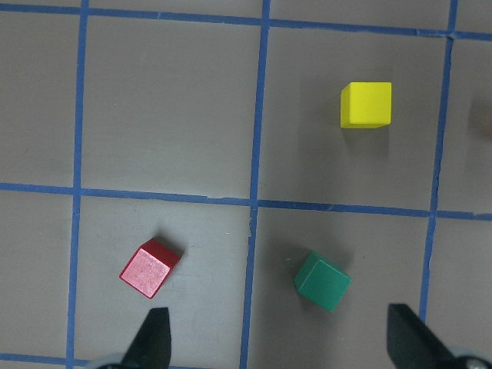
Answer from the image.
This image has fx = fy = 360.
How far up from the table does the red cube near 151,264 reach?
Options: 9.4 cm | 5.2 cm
5.2 cm
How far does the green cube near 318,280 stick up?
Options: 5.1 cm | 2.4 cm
5.1 cm
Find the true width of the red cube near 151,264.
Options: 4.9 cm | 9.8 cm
4.9 cm
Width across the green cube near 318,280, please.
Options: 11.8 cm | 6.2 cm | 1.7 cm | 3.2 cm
6.2 cm
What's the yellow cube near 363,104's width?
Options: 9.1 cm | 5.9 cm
5.9 cm
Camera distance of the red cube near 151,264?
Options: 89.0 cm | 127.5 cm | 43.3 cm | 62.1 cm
43.3 cm
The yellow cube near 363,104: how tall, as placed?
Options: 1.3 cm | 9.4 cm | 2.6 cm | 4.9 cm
4.9 cm
